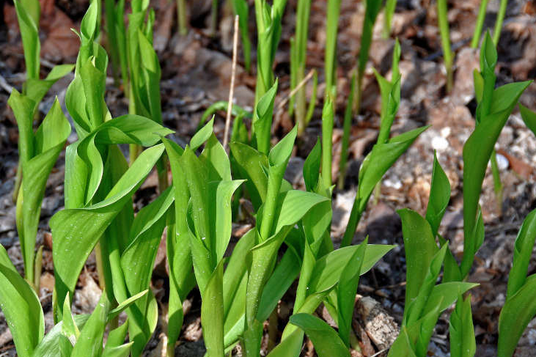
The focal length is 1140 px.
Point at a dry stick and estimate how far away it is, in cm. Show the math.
Location: (232, 82)
Opposite edges: (225, 151), (237, 15)
Size in the image = sqrt((237 - 225)**2 + (151 - 15)**2) = 137 px
True size ~ 7.8 cm
Distance from the camera = focal length * true size / size in the image = 1140 * 7.8 / 137 = 64.9 cm
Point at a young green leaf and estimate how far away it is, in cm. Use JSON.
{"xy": [25, 337], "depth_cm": 53.2}
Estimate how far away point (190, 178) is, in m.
0.510
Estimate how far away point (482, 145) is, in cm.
58.5
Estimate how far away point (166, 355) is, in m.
0.627
